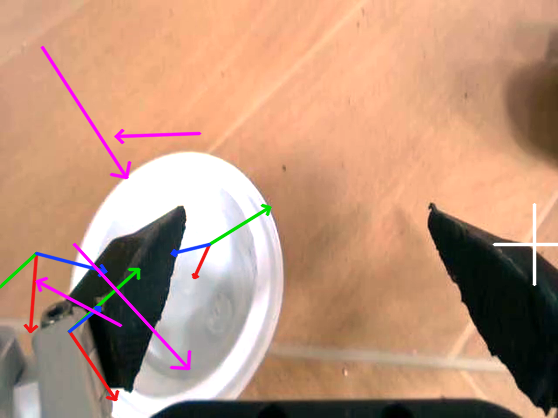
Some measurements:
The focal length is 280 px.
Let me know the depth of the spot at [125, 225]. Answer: 138 millimetres
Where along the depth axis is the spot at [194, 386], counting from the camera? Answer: 122 millimetres
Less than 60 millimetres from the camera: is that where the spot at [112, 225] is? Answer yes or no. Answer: no
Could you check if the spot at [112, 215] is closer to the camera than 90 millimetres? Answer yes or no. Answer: no
